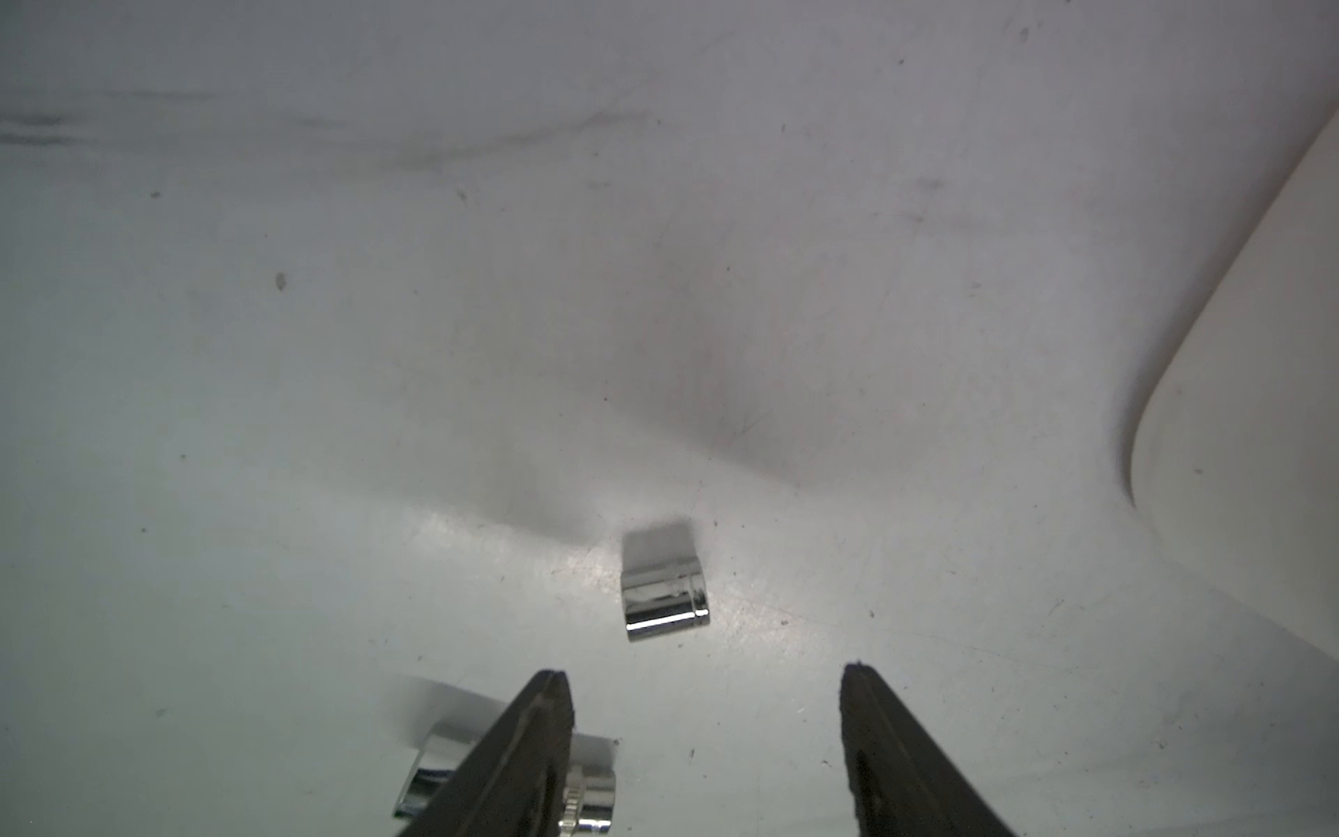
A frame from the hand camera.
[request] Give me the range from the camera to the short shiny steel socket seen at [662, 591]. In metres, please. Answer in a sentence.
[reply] The range from the camera to the short shiny steel socket seen at [662, 591] is 0.12 m.
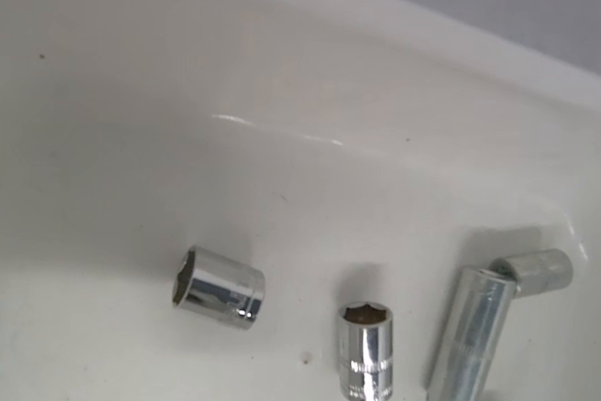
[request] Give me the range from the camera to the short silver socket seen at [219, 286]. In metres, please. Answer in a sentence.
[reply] The range from the camera to the short silver socket seen at [219, 286] is 0.12 m.
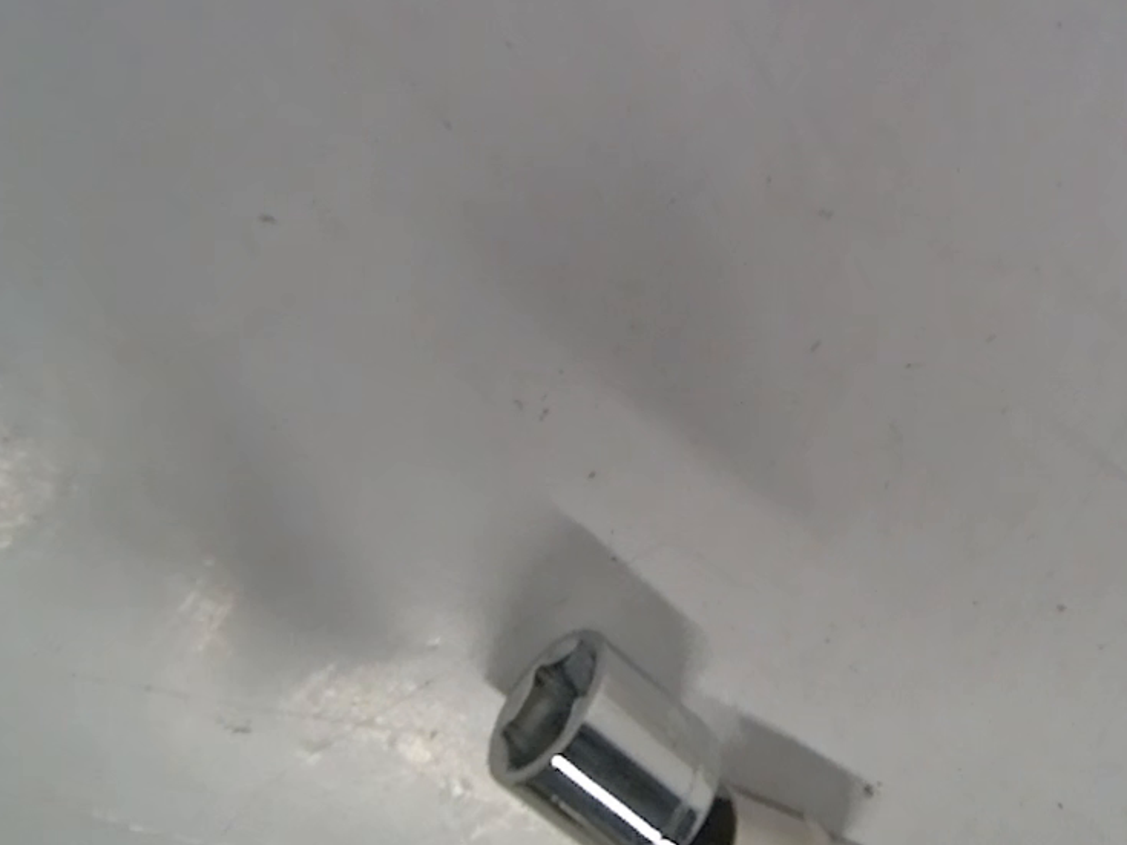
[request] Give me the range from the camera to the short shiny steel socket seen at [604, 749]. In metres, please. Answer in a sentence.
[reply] The range from the camera to the short shiny steel socket seen at [604, 749] is 0.12 m.
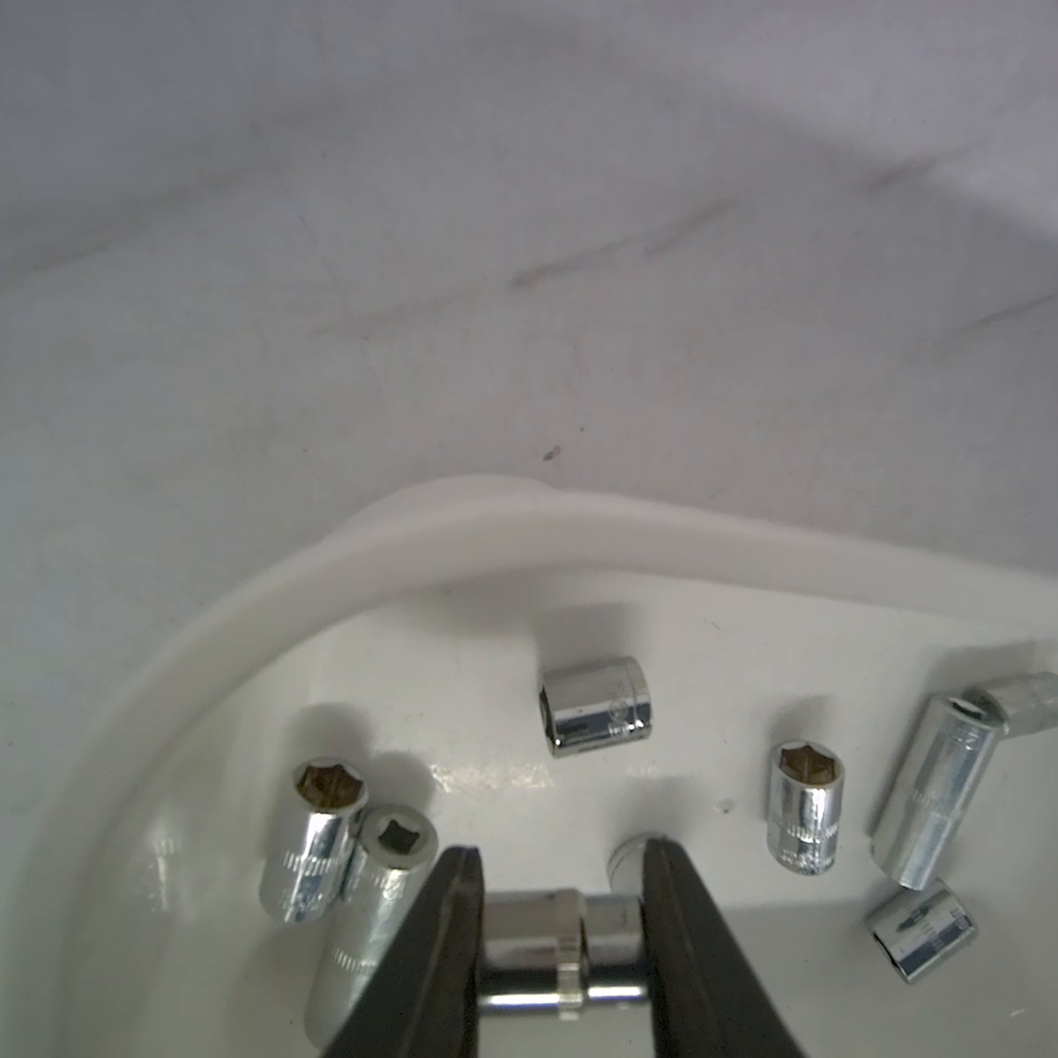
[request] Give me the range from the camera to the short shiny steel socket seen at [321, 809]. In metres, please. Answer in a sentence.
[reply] The range from the camera to the short shiny steel socket seen at [321, 809] is 0.11 m.
